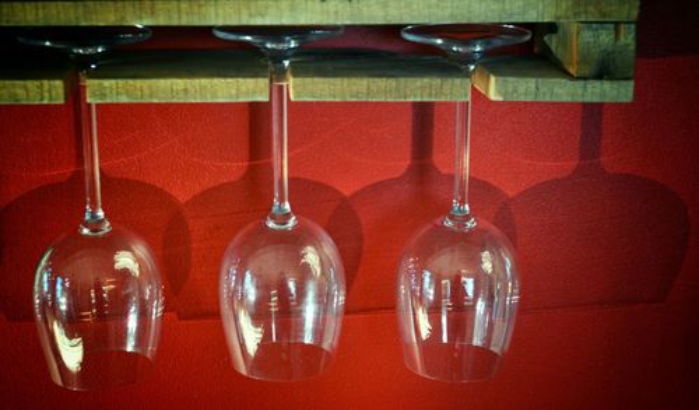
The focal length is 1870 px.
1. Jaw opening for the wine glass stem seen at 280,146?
about 0.009 m
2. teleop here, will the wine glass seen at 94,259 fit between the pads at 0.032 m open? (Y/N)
N
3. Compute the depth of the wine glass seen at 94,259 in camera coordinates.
about 1.092 m
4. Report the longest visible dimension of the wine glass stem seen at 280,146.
about 0.098 m
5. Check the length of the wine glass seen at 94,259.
about 0.209 m
